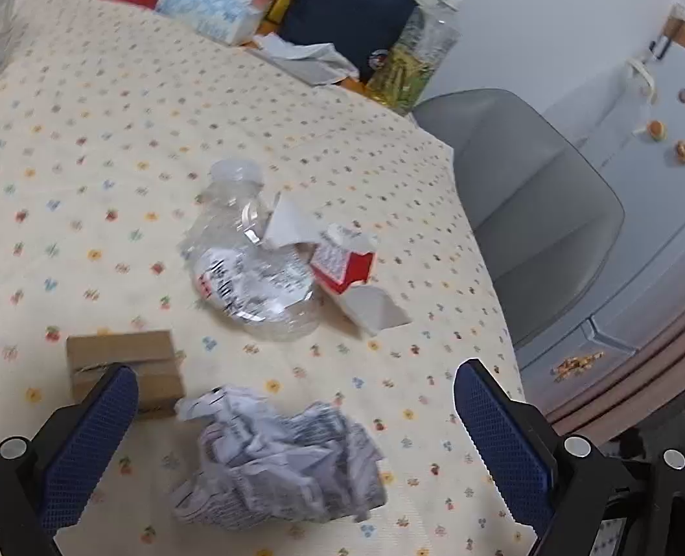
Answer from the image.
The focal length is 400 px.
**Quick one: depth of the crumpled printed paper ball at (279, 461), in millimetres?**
123 millimeters

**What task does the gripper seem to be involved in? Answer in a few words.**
Picking up litter from a table

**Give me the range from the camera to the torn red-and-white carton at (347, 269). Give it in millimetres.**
278 millimeters

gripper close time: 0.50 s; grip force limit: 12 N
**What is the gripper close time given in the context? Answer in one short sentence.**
The gripper close time is 0.50 s.

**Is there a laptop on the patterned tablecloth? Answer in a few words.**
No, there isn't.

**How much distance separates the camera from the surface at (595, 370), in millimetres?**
1168 millimeters

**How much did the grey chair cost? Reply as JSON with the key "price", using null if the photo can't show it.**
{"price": null}

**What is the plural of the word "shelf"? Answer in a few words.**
Shelves

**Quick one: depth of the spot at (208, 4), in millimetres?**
422 millimeters

